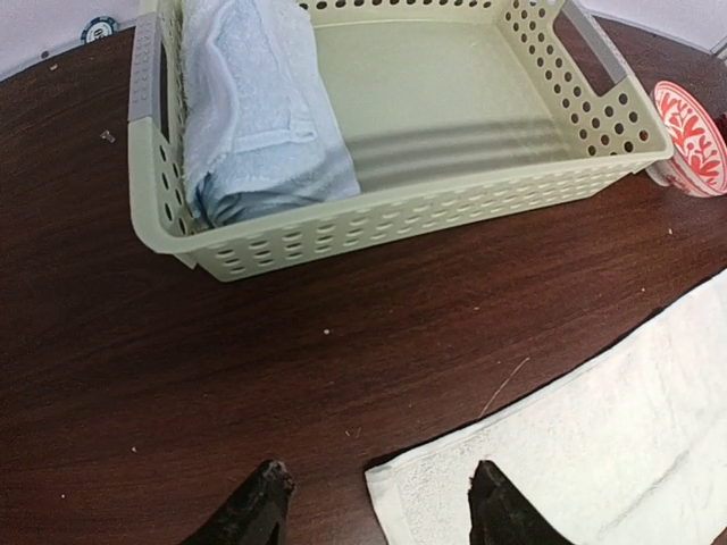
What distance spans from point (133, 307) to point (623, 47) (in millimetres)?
558

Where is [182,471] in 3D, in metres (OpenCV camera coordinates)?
(-0.103, 0.101, 0.172)

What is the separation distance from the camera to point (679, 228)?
27.5 centimetres

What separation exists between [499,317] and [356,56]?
0.691 feet

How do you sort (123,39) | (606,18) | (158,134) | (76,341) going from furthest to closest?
(606,18)
(123,39)
(76,341)
(158,134)

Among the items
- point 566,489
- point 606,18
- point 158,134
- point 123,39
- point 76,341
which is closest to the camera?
point 158,134

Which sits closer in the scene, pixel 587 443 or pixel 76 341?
pixel 76 341

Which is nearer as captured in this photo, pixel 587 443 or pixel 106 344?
pixel 106 344

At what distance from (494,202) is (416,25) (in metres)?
0.187

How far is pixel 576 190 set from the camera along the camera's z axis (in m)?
0.218

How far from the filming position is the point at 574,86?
0.235 m

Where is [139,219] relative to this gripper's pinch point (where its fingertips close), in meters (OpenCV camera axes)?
(-0.085, -0.076, 0.025)

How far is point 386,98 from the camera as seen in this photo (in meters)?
0.244

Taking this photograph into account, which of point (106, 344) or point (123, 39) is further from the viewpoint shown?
point (123, 39)

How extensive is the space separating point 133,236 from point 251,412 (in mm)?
124

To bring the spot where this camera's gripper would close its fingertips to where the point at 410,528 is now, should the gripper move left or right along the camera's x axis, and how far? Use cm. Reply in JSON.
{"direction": "right", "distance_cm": 2.0}

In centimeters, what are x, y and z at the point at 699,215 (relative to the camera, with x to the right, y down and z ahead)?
(33.1, -7.0, 28.8)

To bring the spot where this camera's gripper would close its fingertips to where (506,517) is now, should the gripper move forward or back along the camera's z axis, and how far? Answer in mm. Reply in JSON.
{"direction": "back", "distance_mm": 28}

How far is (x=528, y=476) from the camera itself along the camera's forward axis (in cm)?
20.0

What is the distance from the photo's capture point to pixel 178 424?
0.178 metres

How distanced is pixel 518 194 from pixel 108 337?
0.244 metres

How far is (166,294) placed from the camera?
193mm

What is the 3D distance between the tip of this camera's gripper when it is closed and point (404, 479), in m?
0.111

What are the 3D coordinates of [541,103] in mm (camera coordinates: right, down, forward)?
(137, -148, 269)

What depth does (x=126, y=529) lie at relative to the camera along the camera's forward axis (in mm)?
156

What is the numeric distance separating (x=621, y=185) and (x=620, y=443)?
0.677 feet

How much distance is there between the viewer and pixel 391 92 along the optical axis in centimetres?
24.5
